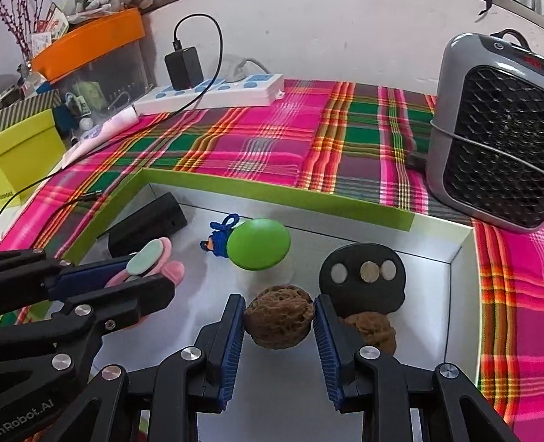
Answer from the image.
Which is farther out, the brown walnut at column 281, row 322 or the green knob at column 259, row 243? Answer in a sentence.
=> Of the two, the brown walnut at column 281, row 322 and the green knob at column 259, row 243, the farther is the green knob.
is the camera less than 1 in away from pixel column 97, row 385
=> no
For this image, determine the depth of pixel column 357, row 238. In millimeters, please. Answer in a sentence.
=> Pixel column 357, row 238 sits 157 mm from the camera.
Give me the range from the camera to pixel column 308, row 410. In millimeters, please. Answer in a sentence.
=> From where the picture was taken, pixel column 308, row 410 is about 101 mm away.
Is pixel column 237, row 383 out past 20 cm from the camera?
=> no
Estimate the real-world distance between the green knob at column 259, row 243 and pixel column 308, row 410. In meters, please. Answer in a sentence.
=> Between the green knob at column 259, row 243 and pixel column 308, row 410, the distance is 0.086 m.
